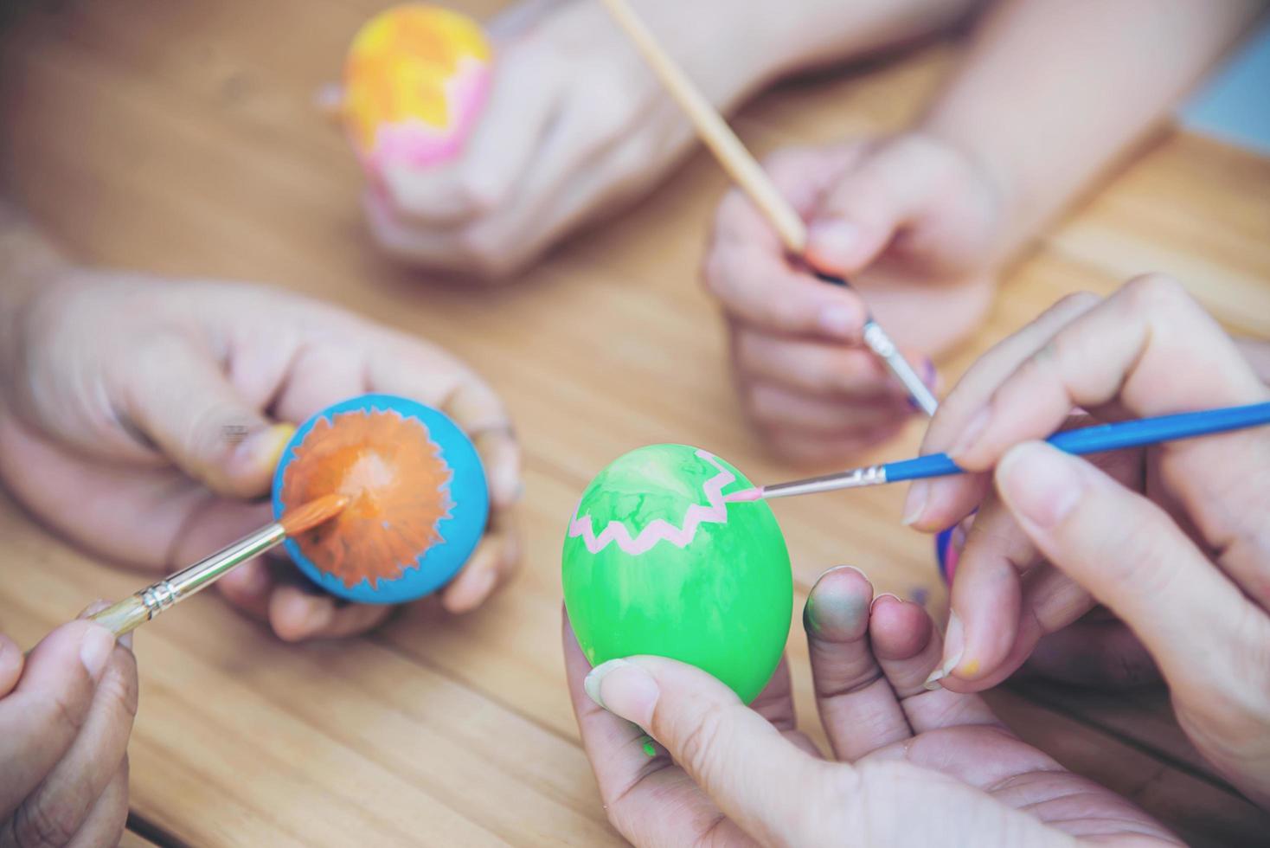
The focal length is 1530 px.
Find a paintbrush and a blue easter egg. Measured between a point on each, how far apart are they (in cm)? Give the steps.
Paintbrush: pixel (216, 565), depth ≈ 29.6 cm
Blue easter egg: pixel (385, 499), depth ≈ 31.7 cm
Gap in the image plane ≈ 3.2 cm
Depth gap = 31.7 − 29.6 = 2.1 cm
Total distance = √(gap in the image plane² + depth gap²) = √(3.2² + 2.1²) = 3.8 cm
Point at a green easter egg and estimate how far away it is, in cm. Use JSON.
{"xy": [678, 567], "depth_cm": 29.1}
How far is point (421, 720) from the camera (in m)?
0.34
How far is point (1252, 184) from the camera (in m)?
0.44
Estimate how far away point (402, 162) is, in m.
0.40
